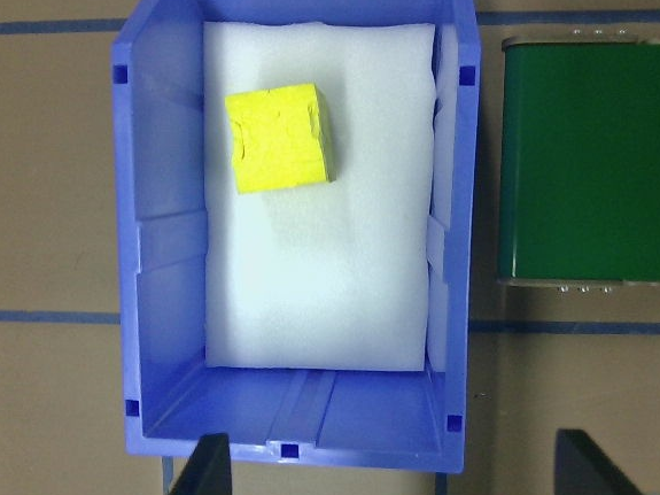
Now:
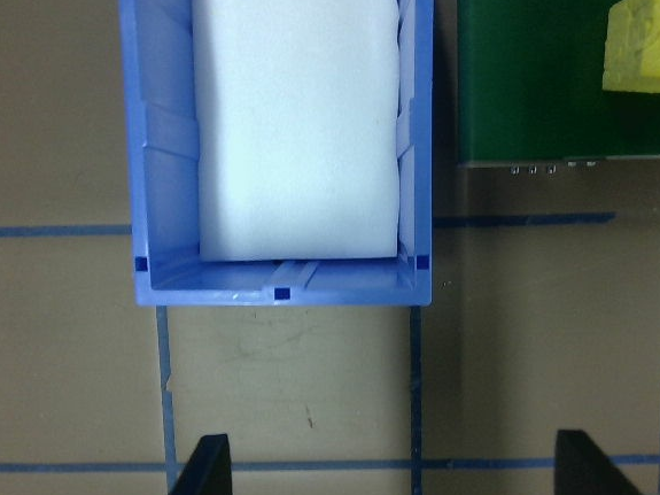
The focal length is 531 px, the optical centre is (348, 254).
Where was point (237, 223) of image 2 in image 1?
[246, 326]
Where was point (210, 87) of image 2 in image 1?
[221, 175]
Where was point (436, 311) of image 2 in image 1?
hidden
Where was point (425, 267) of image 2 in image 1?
[457, 428]
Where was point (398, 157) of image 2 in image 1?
[429, 263]
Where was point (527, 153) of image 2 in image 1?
[581, 273]
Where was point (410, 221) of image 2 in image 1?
[442, 358]
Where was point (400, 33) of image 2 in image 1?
[436, 117]
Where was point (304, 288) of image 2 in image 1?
[316, 444]
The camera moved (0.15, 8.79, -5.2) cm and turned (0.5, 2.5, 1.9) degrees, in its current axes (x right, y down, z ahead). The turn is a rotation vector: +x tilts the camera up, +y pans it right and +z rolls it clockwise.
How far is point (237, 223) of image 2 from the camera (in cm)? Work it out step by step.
In image 1: (246, 326)
Lens distortion: small
Without the rotation = (246, 326) rotated by (-0.5, -2.5, -1.9) degrees = (224, 335)
Shift in y = 335 - 223 = 112 px
Pixels from centre = 335 - 254 = 81 px
Depth = (focal length · move down - pixels from centre · move ahead) / shift = (531 · 8.79 - 81 · (-5.2)) / 112 = (4667.49 - (-421.2)) / 112 = 5088.69 / 112 = 45.4 cm
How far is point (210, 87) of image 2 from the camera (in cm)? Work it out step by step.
In image 1: (221, 175)
Lens distortion: small
Without the rotation = (221, 175) rotated by (-0.5, -2.5, -1.9) degrees = (194, 184)
Shift in y = 184 - 87 = 97 px
Pixels from centre = 184 - 254 = -70 px
Depth = (focal length · move down - pixels from centre · move ahead) / shift = (531 · 8.79 - (-70) · (-5.2)) / 97 = (4667.49 - 364) / 97 = 4303.49 / 97 = 44.4 cm
